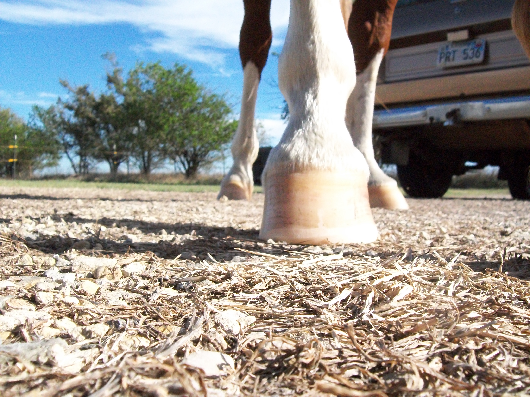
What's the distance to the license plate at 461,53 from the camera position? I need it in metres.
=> 4.226 metres
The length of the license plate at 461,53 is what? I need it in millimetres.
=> 283 millimetres
